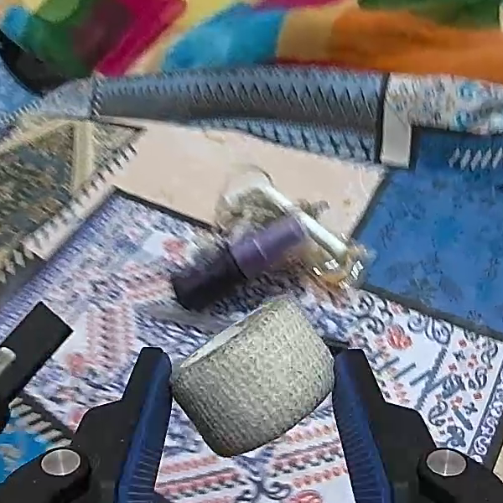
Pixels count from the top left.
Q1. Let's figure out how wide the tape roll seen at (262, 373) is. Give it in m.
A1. 0.035 m wide.

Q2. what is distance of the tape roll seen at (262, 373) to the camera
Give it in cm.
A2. I'd estimate 10.7 cm.

